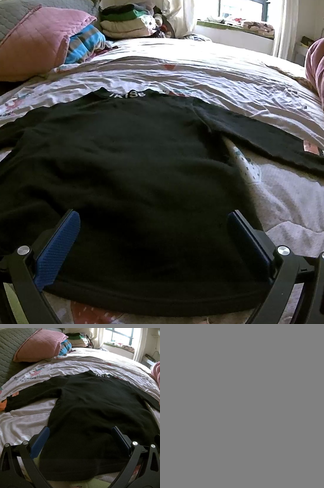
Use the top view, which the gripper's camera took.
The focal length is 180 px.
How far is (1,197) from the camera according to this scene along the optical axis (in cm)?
19.0

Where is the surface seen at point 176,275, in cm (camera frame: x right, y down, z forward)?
(1.5, 10.6, 14.6)

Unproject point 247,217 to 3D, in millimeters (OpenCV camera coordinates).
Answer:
(102, 66, 191)

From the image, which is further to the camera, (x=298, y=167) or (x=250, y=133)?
(x=250, y=133)

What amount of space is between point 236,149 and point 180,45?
1192 millimetres

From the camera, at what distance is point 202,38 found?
1996 mm

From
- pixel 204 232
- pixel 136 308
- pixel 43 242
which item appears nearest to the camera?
pixel 43 242

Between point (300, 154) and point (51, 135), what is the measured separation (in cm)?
50.8

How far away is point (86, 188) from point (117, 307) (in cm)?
14.8

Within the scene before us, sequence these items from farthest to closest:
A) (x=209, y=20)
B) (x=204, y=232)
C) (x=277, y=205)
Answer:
(x=209, y=20) > (x=277, y=205) > (x=204, y=232)

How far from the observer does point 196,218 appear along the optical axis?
0.629ft

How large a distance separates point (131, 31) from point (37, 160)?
1775 millimetres

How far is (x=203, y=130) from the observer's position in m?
0.331

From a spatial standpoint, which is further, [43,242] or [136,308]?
[136,308]

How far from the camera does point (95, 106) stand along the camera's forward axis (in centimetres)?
40.3

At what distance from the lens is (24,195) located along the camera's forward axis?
0.651 ft

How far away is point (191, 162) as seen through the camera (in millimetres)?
268

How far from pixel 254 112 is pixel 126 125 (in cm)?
31.0

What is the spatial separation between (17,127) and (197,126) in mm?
426

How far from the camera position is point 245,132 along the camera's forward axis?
1.095ft

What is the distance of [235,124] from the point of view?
1.179 feet

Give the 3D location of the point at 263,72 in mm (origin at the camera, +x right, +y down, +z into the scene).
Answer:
(523, -452, 739)

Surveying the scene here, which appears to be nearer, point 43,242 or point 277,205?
point 43,242
